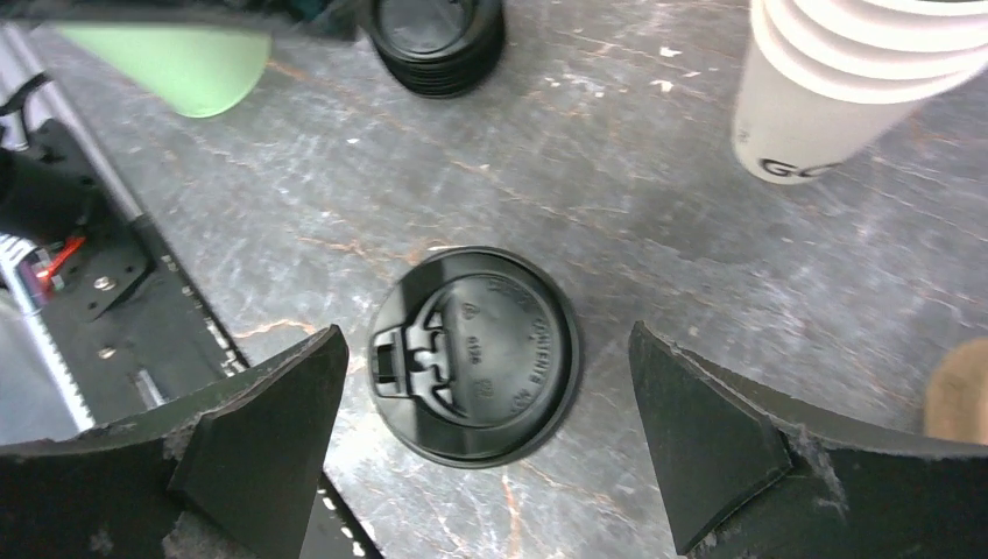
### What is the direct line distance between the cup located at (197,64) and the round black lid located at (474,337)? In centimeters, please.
32.5 centimeters

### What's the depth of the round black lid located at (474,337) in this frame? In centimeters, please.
19.7 centimeters

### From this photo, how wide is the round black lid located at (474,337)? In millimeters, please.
84 millimeters

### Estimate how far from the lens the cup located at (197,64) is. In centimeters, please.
36.7 centimeters

